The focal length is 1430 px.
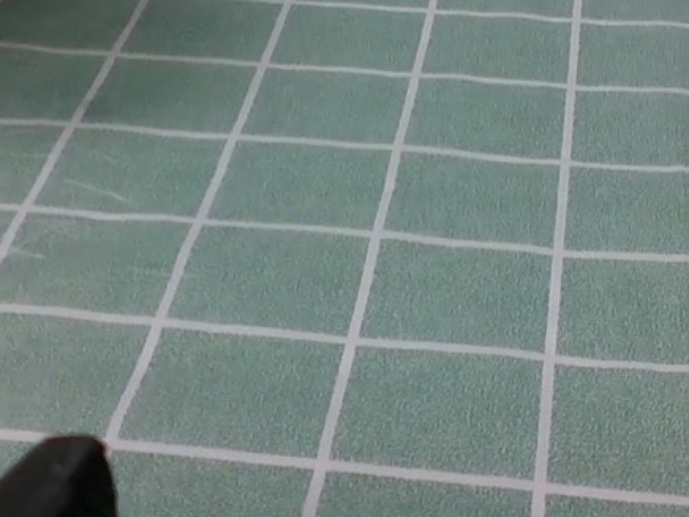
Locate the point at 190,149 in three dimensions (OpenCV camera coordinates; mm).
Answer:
(-44, -31, 412)

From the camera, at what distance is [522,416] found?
327mm

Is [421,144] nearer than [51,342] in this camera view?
No

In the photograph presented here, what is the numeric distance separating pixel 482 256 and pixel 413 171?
41mm

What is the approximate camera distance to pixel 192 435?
1.074ft

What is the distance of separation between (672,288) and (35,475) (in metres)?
0.271

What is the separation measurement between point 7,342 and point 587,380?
13.9 cm

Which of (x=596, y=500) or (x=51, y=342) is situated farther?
(x=51, y=342)

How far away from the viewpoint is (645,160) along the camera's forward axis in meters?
0.400

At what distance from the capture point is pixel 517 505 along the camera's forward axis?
0.308m

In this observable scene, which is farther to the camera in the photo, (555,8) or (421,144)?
(555,8)

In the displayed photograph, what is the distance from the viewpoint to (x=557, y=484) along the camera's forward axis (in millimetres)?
312

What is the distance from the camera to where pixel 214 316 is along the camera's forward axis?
1.171 ft

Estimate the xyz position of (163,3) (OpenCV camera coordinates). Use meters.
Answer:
(-0.060, -0.085, 0.478)

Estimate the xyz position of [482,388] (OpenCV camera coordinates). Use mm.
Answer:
(32, 30, 335)

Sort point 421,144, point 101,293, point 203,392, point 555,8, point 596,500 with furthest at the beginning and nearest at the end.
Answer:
point 555,8, point 421,144, point 101,293, point 203,392, point 596,500

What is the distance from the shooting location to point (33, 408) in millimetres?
335

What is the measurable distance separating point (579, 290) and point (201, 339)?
3.73 inches

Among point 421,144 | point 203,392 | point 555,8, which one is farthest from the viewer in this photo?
point 555,8

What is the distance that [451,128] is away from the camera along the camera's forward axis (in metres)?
0.416

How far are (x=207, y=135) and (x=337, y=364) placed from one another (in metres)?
0.103

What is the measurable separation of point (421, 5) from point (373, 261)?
132 mm

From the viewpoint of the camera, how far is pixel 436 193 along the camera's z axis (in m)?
0.392
